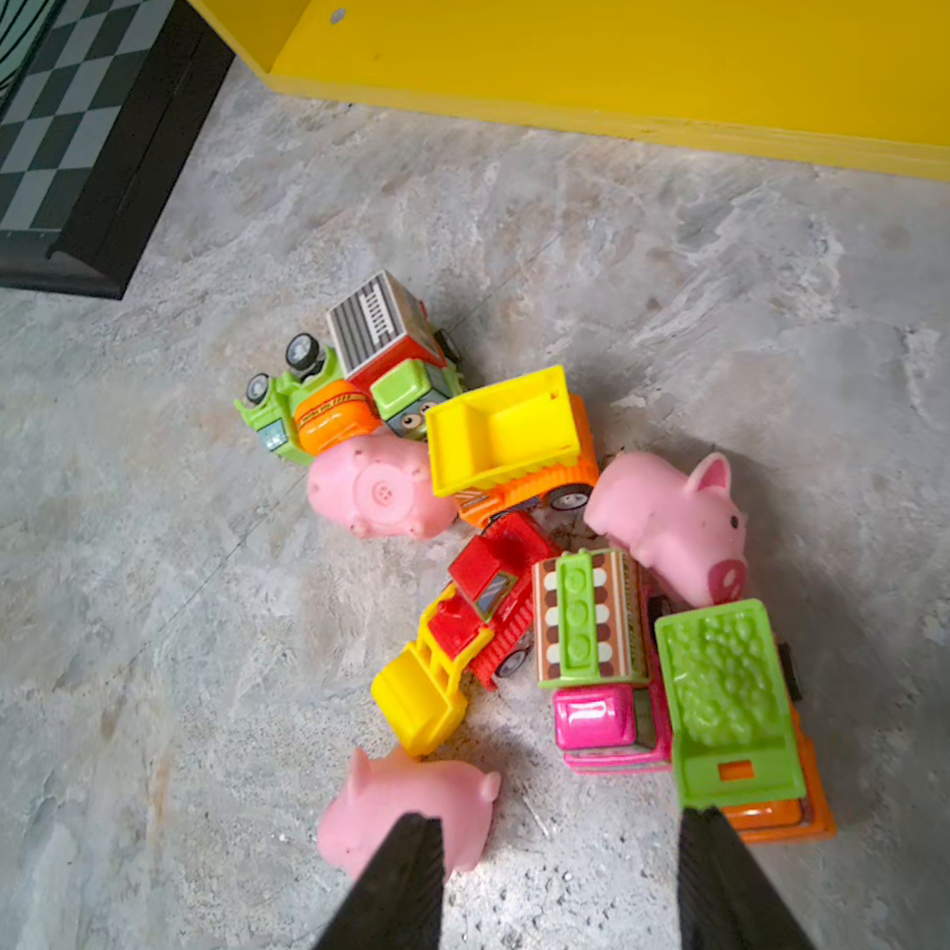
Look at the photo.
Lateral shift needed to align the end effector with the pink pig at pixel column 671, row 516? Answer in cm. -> right by 2.8 cm
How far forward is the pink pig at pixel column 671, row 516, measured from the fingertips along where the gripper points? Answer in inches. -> 2.5 in
